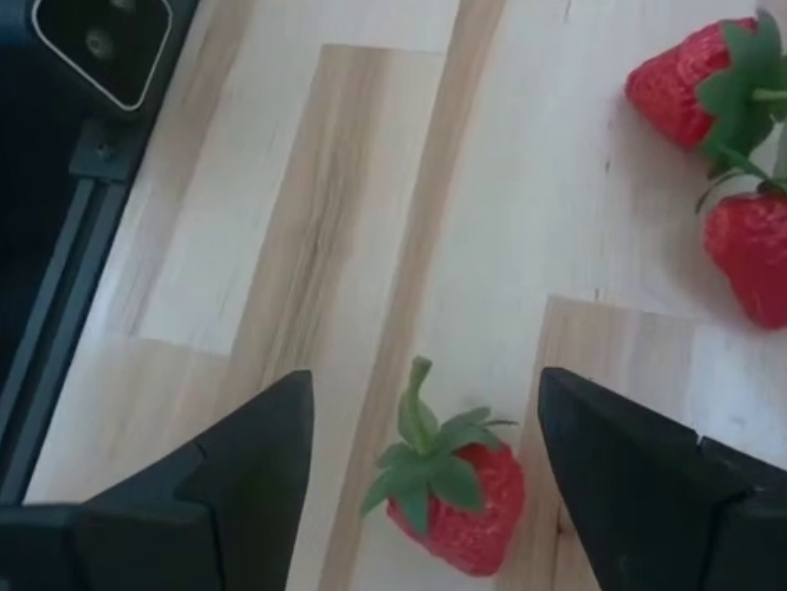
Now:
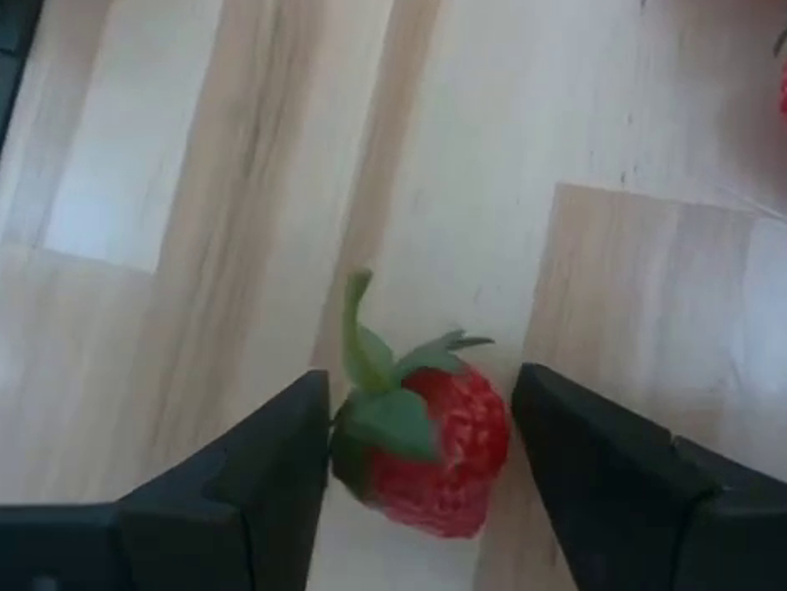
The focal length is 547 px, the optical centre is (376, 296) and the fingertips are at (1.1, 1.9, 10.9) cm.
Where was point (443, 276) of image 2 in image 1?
[464, 361]
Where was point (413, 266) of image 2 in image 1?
[440, 353]
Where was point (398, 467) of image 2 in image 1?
[442, 511]
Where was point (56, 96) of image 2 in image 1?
[155, 212]
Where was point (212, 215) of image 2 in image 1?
[277, 313]
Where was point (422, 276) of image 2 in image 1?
[447, 361]
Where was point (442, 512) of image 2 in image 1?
[474, 546]
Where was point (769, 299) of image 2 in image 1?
[708, 386]
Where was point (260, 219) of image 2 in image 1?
[317, 316]
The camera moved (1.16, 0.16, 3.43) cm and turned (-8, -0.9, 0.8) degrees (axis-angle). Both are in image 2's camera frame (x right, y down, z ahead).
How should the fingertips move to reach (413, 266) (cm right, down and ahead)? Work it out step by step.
Match in image 1: (440, 353)
Lens distortion: small
Without the rotation = (440, 353) rotated by (8, 0.9, -0.8) degrees = (449, 275)
Parallax in x = 449 − 413 = 36 px
Pixels from centre = 449 − 376 = 73 px
Depth = (focal length × move right − pixels from centre × move ahead) / parallax = (547 × 1.16 − 73 × 3.43) / 36 = (634.52 − 250.39) / 36 = 384.13 / 36 = 10.7 cm
Right of the camera = (x − centre x) × depth / focal length = (413 − 376) × 10.7 / 547 = 0.7 cm
Down from the camera = (y − centre y) × depth / focal length = (266 − 296) × 10.7 / 547 = -0.6 cm
Offset = (right, down, depth) − fingertips = (0.7, -0.6, 10.7) − (1.1, 1.9, 10.9) = (-0.4, -2.5, -0.2) cm
Would closing now pinch that exact spot? no
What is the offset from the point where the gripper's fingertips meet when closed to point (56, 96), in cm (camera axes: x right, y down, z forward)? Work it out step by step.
Match in image 1: (155, 212)
Lens distortion: small
Without the rotation = (155, 212) rotated by (8, 0.9, -0.8) degrees = (156, 136)
Parallax in x = 156 − 56 = 100 px
Pixels from centre = 156 − 376 = -220 px
Depth = (focal length × move right − pixels from centre × move ahead) / parallax = (547 × 1.16 − (-220) × 3.43) / 100 = (634.52 − (-754.6)) / 100 = 1389.12 / 100 = 13.9 cm
Right of the camera = (x − centre x) × depth / focal length = (56 − 376) × 13.9 / 547 = -8.1 cm
Down from the camera = (y − centre y) × depth / focal length = (96 − 296) × 13.9 / 547 = -5.1 cm
Offset = (right, down, depth) − fingertips = (-8.1, -5.1, 13.9) − (1.1, 1.9, 10.9) = (-9.2, -7.0, 3.0) cm
Would closing now pinch that exact spot? no
